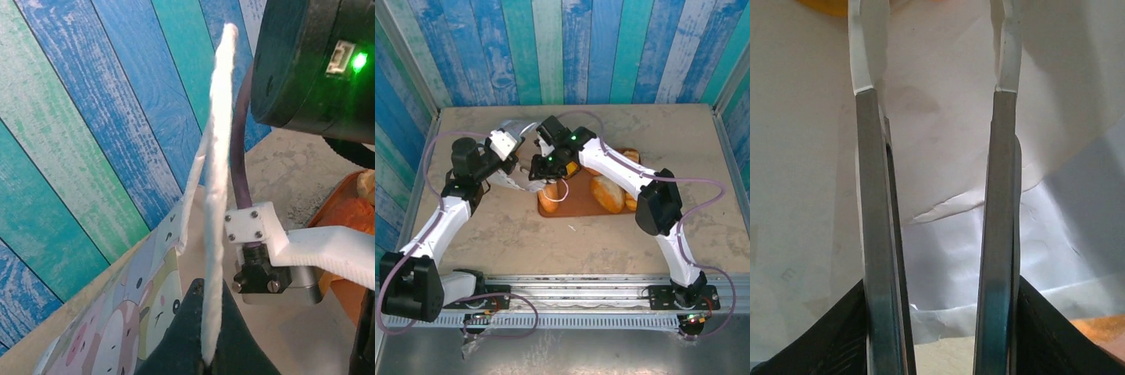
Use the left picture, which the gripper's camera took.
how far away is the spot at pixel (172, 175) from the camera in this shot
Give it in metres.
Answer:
Its depth is about 0.593 m.
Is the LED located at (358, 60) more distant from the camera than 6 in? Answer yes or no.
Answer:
No
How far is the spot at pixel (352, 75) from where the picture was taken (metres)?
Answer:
0.070 m.
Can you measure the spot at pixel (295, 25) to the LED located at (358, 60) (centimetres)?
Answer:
Somewhere around 1.8 cm.
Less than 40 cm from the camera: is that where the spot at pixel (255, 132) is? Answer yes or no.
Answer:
No
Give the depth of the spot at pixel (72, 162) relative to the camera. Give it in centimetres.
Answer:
Roughly 48.0 cm.
